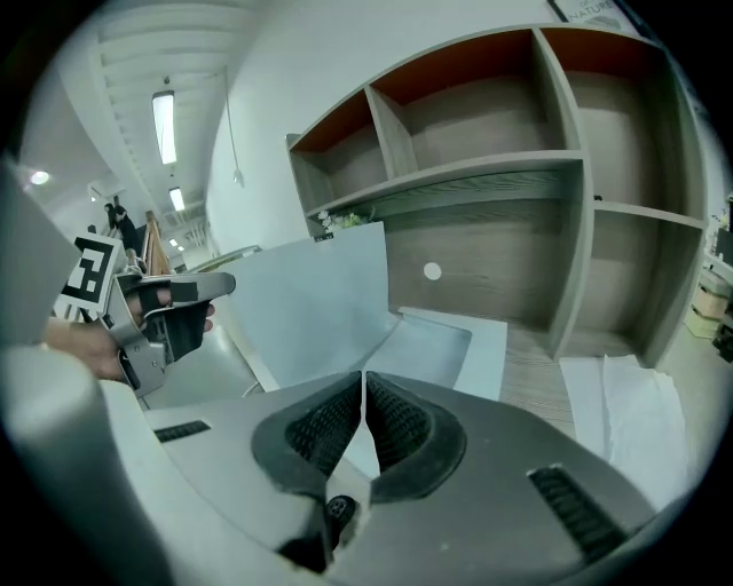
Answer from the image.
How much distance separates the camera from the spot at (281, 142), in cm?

59 cm

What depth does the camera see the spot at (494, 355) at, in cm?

23 cm

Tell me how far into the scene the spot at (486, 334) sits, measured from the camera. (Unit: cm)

27 cm

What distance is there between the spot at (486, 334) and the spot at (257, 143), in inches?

52 in

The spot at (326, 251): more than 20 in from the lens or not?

no

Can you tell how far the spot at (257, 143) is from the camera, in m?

0.71 m

